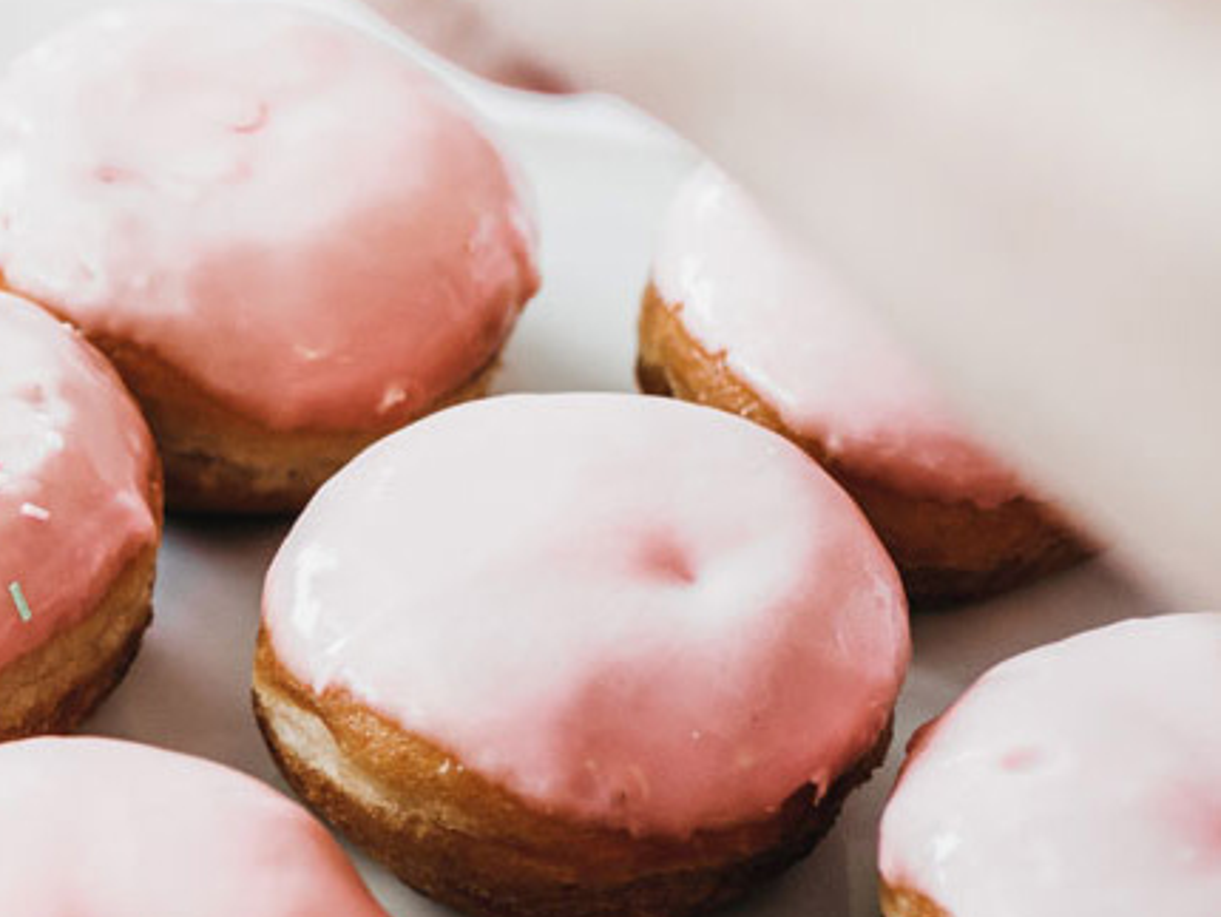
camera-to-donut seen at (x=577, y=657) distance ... 0.483 meters
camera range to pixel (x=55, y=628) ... 0.501 meters
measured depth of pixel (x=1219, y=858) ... 0.461 meters
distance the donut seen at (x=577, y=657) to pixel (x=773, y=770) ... 0.029 meters
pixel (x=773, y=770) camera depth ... 0.486 meters
